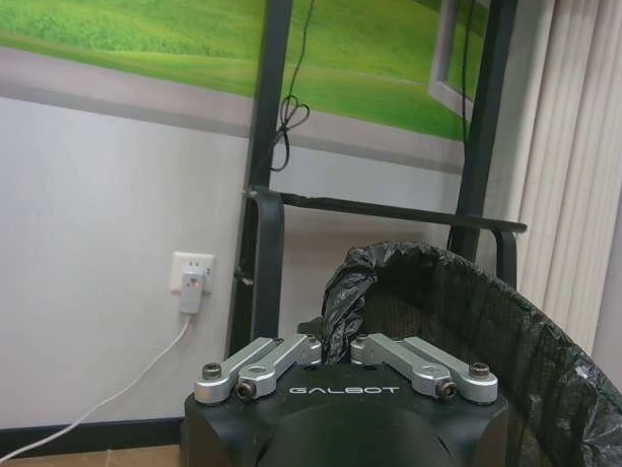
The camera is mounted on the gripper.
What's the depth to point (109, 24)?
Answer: 736 millimetres.
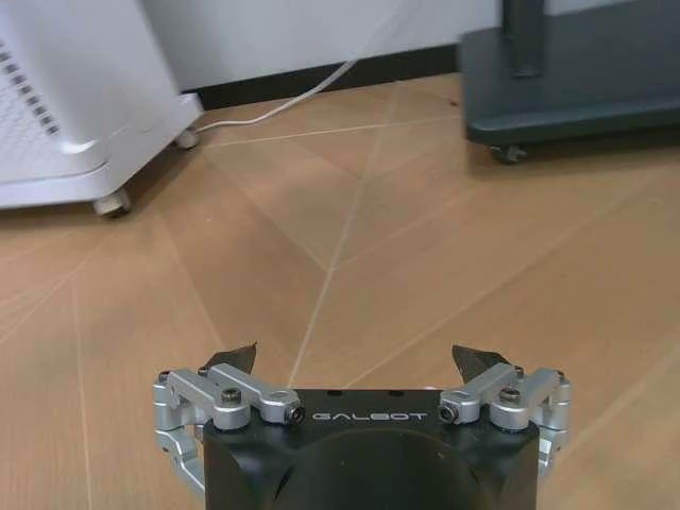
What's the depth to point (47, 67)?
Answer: 549 millimetres.
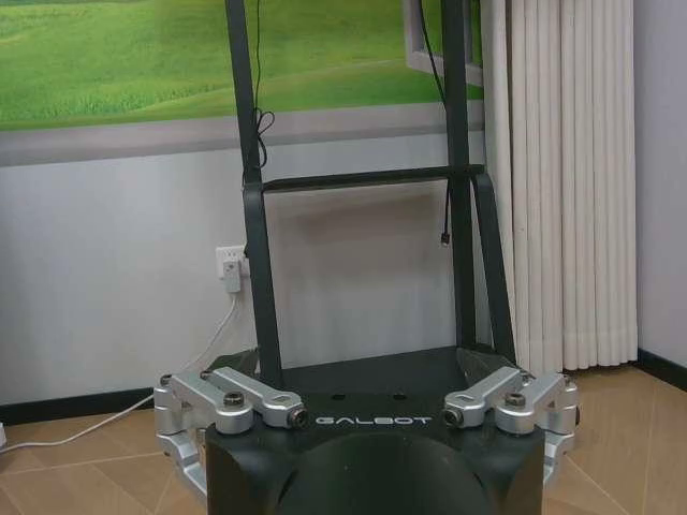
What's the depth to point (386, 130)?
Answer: 1133 millimetres.
